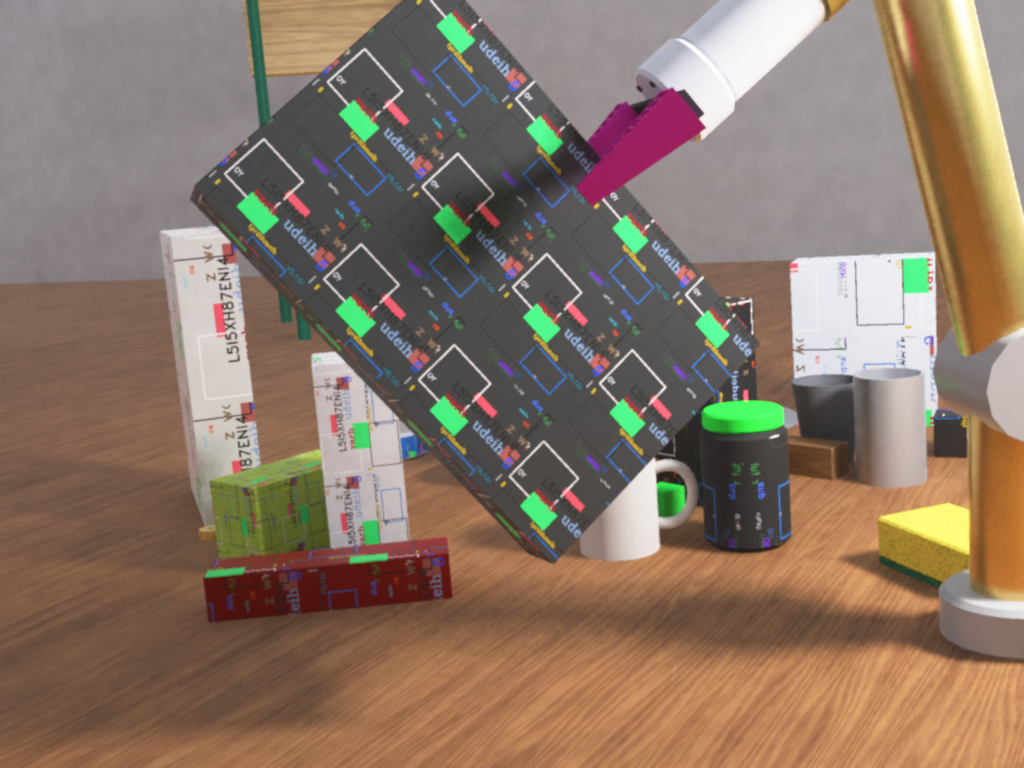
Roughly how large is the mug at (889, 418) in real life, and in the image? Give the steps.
True size ≈ 12.8 cm
Edge pixels: (888, 367), (892, 487)
Size in pixels = sqrt((892 - 888)^2 + (487 - 367)^2) = 120 px
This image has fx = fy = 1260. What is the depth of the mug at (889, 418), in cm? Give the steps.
Depth = focal length * true size / size in pixels = 1260 * 12.8 / 120 = 134.4 cm
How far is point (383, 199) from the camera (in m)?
0.74
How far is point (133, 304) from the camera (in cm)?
390.5
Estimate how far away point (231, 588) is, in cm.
101.3
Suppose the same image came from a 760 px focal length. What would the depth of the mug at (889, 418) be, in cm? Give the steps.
Depth = focal length * true size / size in pixels = 760 * 12.8 / 120 = 81.1 cm
